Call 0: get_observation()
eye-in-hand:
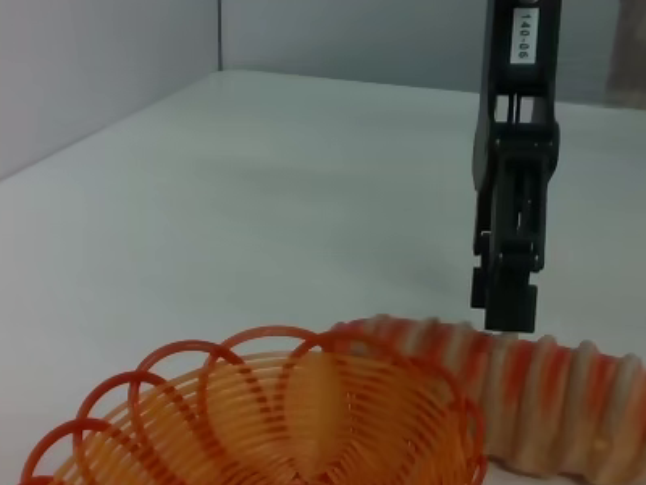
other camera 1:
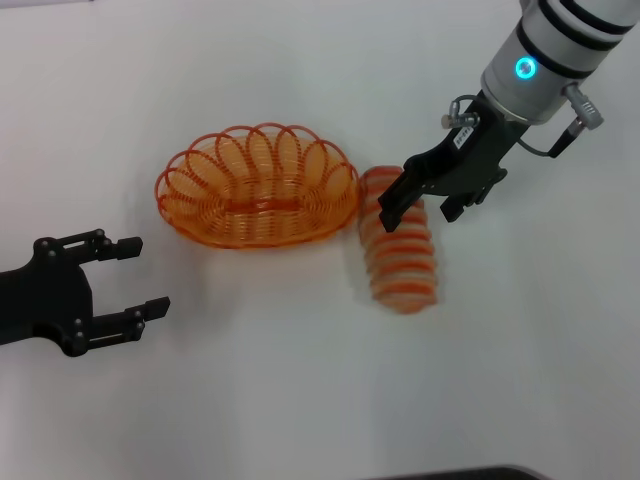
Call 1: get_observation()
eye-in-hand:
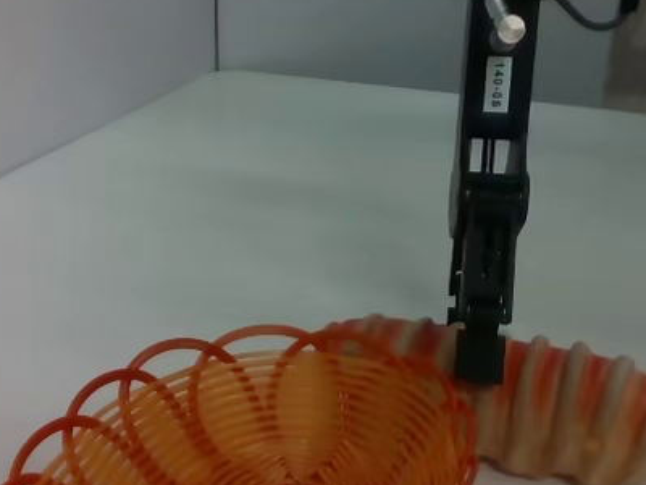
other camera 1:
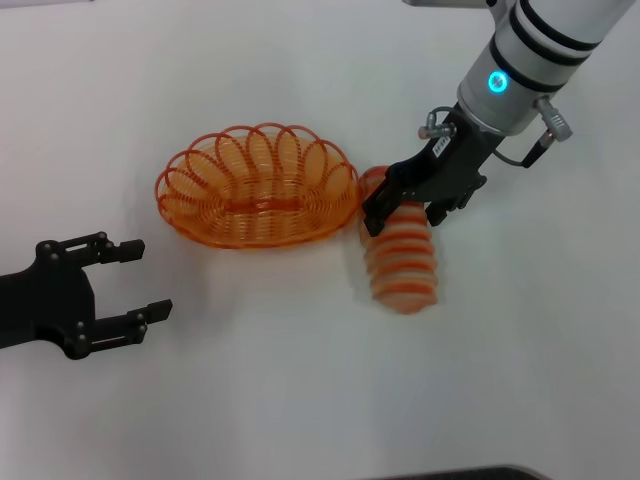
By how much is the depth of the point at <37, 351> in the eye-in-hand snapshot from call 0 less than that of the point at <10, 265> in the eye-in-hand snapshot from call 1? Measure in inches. 3.0
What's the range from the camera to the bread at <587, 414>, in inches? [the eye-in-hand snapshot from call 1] 14.0
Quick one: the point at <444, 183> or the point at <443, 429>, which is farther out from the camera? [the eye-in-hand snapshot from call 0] point at <444, 183>
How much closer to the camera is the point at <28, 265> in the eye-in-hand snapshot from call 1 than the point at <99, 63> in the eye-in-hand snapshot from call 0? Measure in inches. 7.8
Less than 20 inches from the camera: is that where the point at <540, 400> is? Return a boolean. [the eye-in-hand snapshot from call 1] true
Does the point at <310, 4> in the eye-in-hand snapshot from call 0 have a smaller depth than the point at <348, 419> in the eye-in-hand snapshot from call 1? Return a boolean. false
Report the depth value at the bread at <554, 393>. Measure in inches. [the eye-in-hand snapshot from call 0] 14.3
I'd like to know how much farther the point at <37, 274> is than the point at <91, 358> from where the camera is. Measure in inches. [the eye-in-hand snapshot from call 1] 3.0
